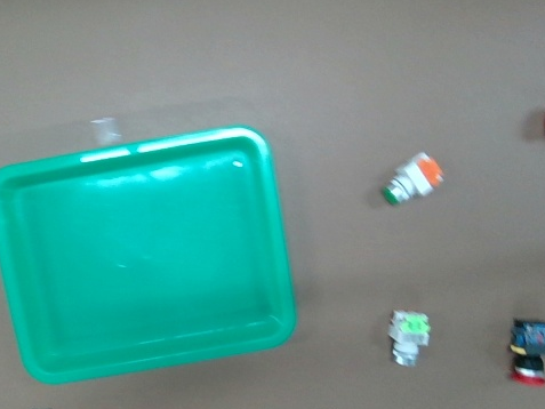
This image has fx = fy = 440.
the green tray - width ... 33 cm.
the green tray depth (from camera) ... 54 cm.
measured depth of the green-faced button ... 54 cm.
